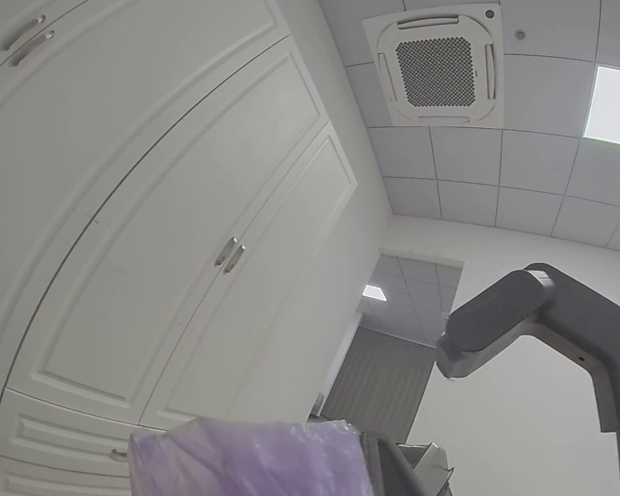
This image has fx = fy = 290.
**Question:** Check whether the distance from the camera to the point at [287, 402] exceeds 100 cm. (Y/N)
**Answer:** Y

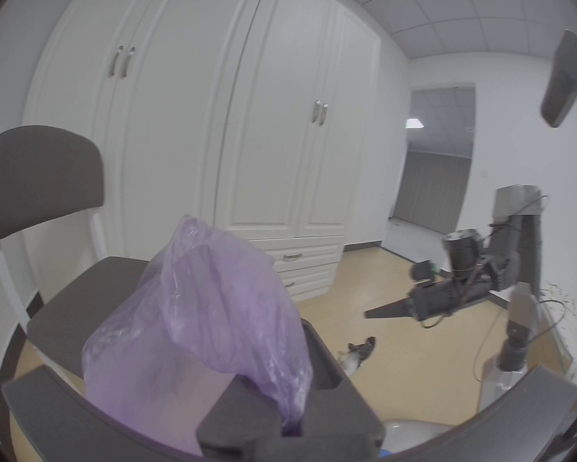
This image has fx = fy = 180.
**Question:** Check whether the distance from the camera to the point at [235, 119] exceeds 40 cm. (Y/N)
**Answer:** Y

